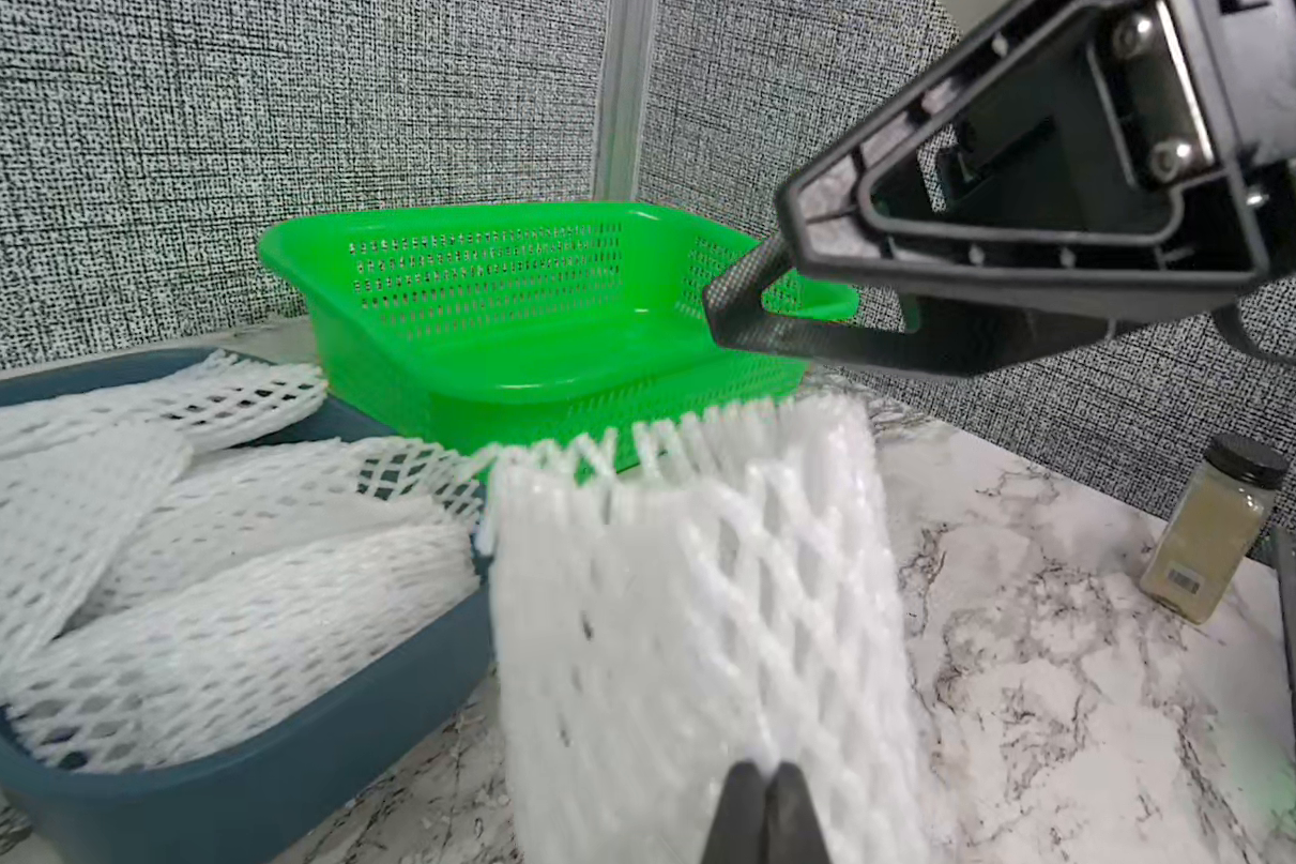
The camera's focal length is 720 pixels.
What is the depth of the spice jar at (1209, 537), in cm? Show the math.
Real span ≈ 10.9 cm
Edge pixels: (1173, 610), (1257, 442)
Span in the image = √((1257 - 1173)² + (610 - 442)²) = 188 px
Depth = focal length × real span / span in the image = 720 × 10.9 / 188 = 41.7 cm
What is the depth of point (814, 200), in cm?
11.4
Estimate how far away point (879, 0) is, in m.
0.652
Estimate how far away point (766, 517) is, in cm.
9.5
